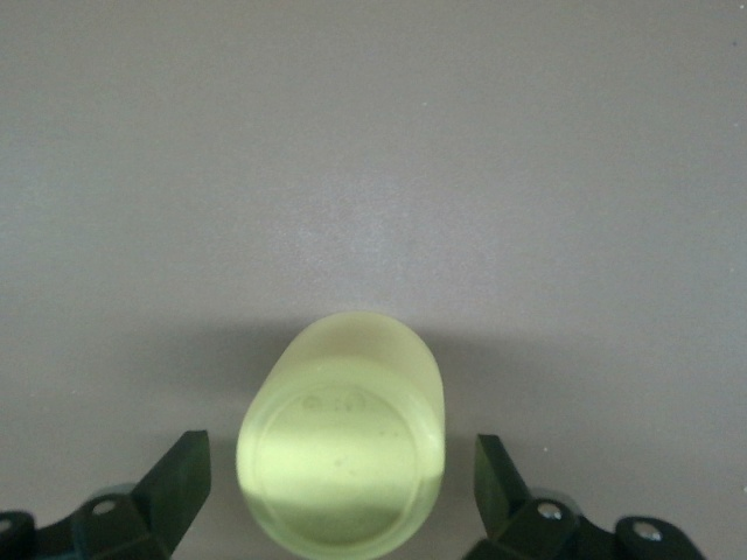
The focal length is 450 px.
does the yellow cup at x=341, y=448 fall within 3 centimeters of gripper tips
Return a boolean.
false
